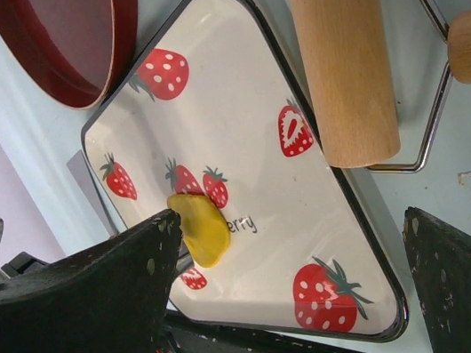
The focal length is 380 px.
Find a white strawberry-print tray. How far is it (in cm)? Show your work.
Pixel: (202, 127)
Endpoints: (151, 43), (301, 331)
Size in the image = √((301 − 151)² + (331 − 43)²) = 325 px
Physical size ≈ 26.4 cm
Distance from the camera = focal length × physical size ÷ size in the image = 380 × 26.4 ÷ 325 = 30.9 cm
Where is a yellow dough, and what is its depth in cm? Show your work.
Pixel: (202, 220)
Endpoints: (189, 194), (218, 261)
Size in the image = √((218 − 189)² + (261 − 194)²) = 73 px
Physical size ≈ 7.5 cm
Distance from the camera = focal length × physical size ÷ size in the image = 380 × 7.5 ÷ 73 = 39.0 cm
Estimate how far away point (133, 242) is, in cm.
10.4
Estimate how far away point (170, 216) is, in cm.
13.5
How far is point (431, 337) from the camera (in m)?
0.119
